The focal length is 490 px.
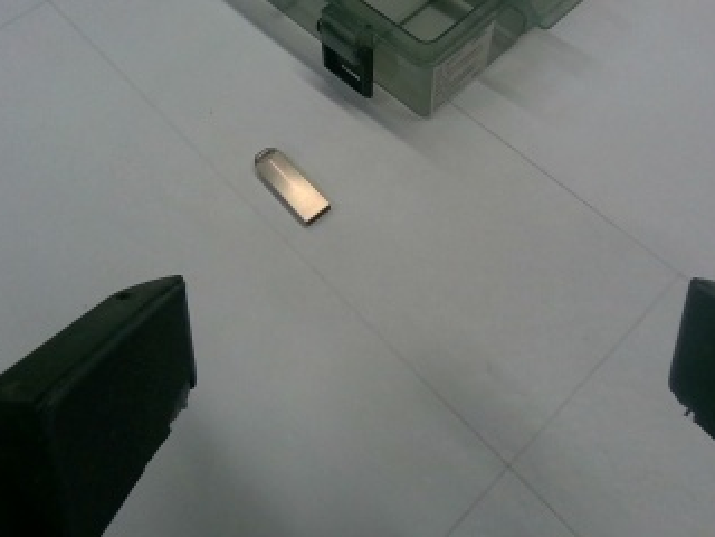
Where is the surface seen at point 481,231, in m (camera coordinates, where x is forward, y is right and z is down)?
(0.182, 0.047, -0.014)

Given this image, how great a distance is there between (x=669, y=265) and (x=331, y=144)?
0.453 feet

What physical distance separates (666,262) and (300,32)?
0.19m

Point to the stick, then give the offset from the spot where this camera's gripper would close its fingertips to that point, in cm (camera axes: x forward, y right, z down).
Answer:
(291, 186), offset (8.3, -4.1, -3.9)

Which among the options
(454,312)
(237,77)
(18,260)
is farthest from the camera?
(237,77)

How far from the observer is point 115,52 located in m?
0.24

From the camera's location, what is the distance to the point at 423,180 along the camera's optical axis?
19.3 centimetres

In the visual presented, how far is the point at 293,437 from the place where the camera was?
162mm

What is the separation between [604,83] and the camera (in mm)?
202

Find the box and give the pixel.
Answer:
[421,34]

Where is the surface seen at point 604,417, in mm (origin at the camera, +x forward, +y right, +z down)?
(153, 80, 48)

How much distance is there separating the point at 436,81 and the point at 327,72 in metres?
0.06

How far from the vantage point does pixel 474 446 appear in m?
0.15

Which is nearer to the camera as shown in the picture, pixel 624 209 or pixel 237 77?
pixel 624 209

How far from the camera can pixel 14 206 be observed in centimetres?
20.8

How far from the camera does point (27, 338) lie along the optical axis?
0.18 m

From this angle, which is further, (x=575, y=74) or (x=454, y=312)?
(x=575, y=74)

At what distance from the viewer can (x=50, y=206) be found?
20.6cm

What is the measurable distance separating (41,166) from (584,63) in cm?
23.9
